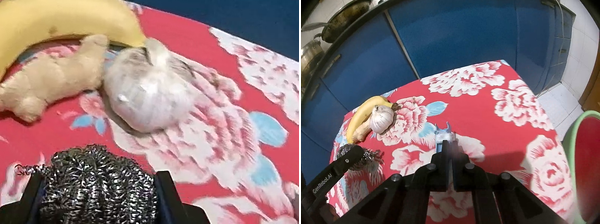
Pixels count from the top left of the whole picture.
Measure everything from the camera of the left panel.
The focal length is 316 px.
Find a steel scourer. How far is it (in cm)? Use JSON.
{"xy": [99, 204], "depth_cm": 9.3}
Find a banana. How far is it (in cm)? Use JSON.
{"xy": [29, 34], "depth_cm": 18.3}
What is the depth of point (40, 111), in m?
0.16
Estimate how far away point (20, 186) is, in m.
0.15
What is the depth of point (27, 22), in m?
0.18
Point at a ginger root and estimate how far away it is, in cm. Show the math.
Position in the image: (56, 79)
Edges: (35, 54), (59, 101)
Size in pixels = sqrt((59 - 35)**2 + (101 - 54)**2) = 53 px
Physical size ~ 3.0 cm
Depth = focal length * physical size / size in pixels = 316 * 3.0 / 53 = 17.9 cm
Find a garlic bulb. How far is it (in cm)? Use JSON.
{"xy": [151, 90], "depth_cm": 16.7}
